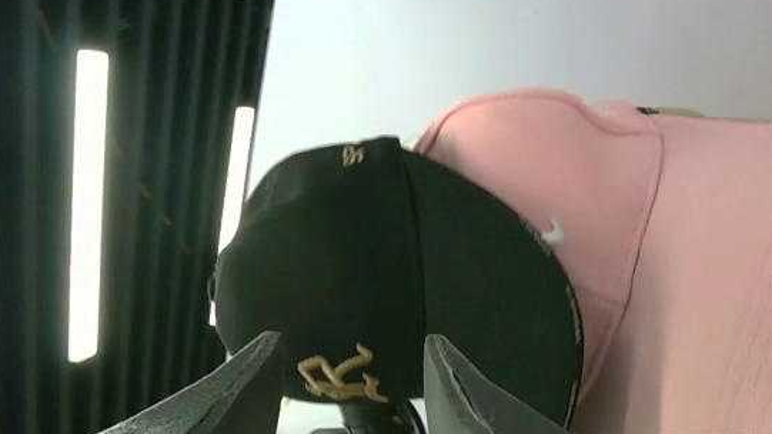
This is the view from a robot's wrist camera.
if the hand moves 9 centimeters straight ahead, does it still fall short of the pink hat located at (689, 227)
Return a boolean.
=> false
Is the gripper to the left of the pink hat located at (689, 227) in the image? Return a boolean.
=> true
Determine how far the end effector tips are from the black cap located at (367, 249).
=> Estimated at 124 millimeters.
